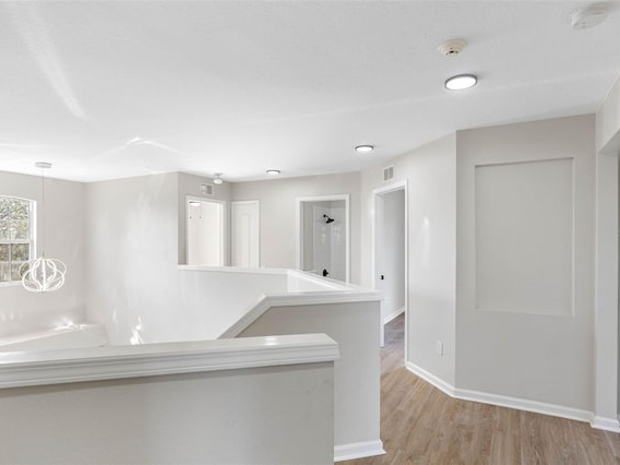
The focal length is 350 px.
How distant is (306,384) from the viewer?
1.30m

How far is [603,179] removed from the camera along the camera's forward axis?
274 cm

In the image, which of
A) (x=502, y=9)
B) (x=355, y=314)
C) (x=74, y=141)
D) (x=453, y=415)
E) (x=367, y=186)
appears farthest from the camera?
(x=367, y=186)

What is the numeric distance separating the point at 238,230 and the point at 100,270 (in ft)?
7.80

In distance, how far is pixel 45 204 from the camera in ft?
18.1

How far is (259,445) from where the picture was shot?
1251mm

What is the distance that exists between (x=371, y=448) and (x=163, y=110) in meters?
2.90

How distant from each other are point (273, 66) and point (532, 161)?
2.36m

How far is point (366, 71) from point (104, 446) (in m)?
2.16

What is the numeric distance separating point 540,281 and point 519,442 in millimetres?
1283

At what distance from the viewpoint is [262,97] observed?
2.49 m

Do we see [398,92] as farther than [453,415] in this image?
No

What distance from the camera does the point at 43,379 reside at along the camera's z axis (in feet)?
3.47

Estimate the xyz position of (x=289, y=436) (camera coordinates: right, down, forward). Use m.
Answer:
(-0.07, 0.74, 1.28)

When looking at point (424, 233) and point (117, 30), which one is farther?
point (424, 233)

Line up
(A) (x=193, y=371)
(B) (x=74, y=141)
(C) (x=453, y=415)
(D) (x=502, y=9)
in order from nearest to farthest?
(A) (x=193, y=371)
(D) (x=502, y=9)
(C) (x=453, y=415)
(B) (x=74, y=141)

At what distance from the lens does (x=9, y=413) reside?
1.05m

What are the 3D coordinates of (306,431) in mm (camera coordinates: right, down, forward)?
(-14, 736, 1296)

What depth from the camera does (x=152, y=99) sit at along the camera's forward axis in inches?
99.1

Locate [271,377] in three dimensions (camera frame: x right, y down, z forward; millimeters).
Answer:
(-139, 519, 1257)

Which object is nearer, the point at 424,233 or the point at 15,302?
the point at 424,233

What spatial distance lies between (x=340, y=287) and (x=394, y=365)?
189cm

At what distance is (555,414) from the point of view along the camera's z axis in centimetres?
288
